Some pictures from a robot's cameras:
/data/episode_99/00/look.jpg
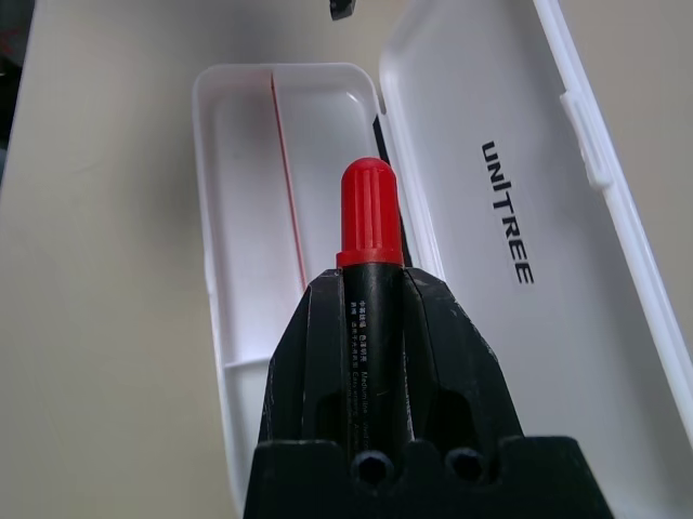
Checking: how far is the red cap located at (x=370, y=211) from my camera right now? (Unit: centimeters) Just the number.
12.4

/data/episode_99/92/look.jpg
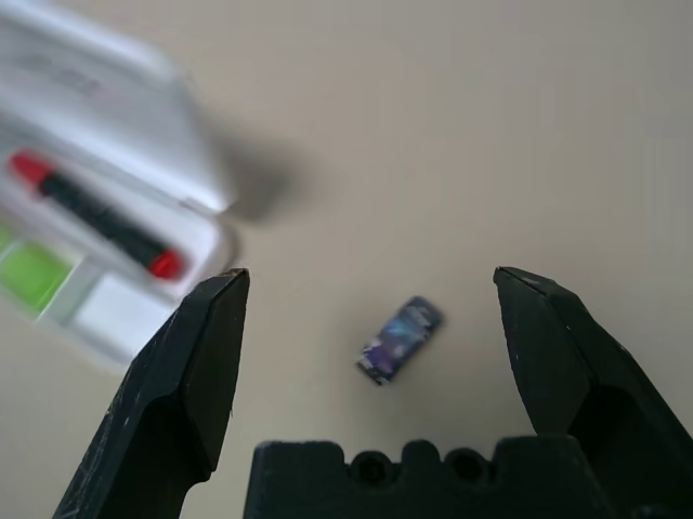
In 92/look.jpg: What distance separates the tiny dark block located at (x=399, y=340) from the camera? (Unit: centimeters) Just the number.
18.7

